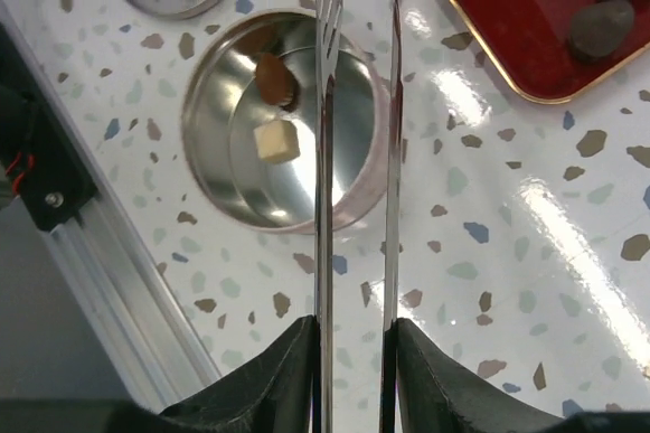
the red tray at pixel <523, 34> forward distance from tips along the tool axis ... 217 mm
